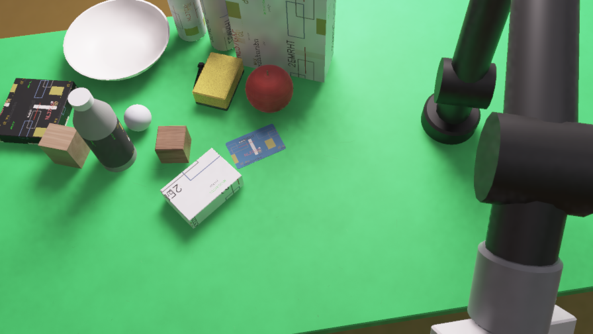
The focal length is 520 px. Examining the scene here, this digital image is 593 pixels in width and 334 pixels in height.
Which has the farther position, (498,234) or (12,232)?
(12,232)

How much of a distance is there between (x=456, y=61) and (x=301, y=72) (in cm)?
27.5

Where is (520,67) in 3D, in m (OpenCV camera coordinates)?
(0.170, -0.075, 0.399)

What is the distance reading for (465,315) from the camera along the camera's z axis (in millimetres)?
1308

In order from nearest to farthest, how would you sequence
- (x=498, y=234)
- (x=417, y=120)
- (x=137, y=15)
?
1. (x=498, y=234)
2. (x=417, y=120)
3. (x=137, y=15)

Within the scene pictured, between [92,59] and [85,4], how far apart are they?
1.052 metres

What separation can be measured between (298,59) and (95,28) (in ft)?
1.270

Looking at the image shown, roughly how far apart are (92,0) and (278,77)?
1311 mm

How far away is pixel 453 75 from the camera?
740mm

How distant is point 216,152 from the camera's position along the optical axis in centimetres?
81.3

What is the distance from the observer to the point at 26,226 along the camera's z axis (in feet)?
2.620

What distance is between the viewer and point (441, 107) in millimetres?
809

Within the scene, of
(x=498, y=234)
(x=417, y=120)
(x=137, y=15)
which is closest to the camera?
(x=498, y=234)

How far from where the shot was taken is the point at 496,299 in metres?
0.392

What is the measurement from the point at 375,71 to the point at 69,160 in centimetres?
52.8

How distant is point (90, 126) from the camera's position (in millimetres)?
729

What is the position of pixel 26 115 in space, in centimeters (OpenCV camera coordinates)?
(-44.6, -8.5, 86.5)

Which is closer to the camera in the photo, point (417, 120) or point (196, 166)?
point (196, 166)

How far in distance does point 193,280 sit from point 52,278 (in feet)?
0.676

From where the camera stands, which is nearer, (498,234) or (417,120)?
(498,234)

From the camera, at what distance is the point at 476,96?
2.440ft

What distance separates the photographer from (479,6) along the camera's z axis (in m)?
0.655

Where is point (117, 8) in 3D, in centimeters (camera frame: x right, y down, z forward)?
(-32.9, -29.1, 96.4)
